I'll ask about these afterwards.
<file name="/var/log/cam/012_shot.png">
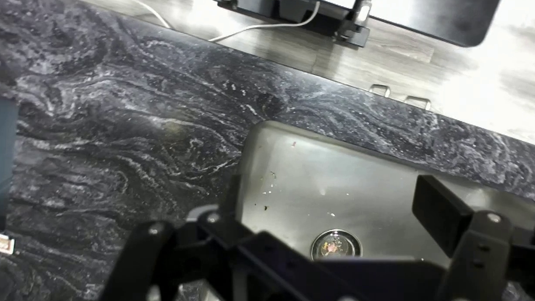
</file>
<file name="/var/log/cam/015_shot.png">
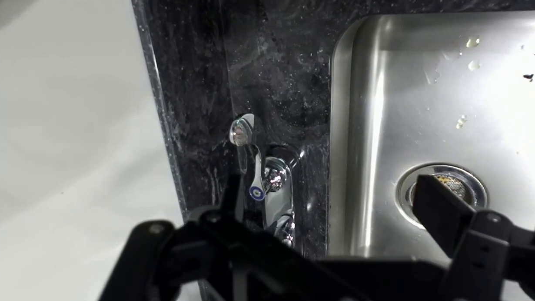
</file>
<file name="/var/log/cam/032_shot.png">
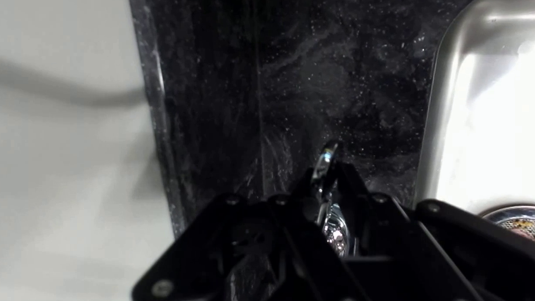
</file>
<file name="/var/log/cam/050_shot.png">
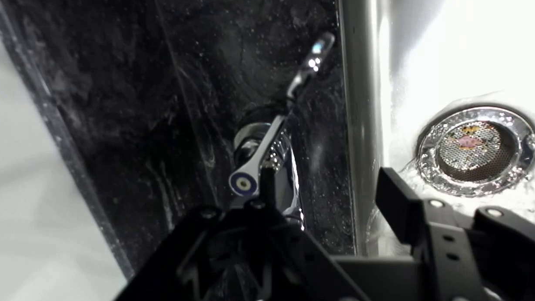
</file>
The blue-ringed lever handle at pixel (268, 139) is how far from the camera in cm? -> 19.0
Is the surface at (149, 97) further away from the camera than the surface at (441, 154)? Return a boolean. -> False
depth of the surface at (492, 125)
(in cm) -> 34.1
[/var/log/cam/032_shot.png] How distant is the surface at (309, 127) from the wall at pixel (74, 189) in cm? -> 16.2
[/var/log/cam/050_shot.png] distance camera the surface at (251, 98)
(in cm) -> 23.1
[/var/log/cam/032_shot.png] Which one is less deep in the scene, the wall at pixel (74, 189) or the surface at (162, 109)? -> wall at pixel (74, 189)
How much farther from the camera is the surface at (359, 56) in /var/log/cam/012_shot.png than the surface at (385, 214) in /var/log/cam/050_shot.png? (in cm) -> 109.1
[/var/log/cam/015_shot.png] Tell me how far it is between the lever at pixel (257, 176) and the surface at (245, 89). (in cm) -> 10.4
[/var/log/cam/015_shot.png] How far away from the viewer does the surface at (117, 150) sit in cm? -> 25.9
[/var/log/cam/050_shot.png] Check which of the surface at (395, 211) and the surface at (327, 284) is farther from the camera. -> surface at (395, 211)
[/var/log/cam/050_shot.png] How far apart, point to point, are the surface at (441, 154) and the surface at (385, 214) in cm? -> 26.2
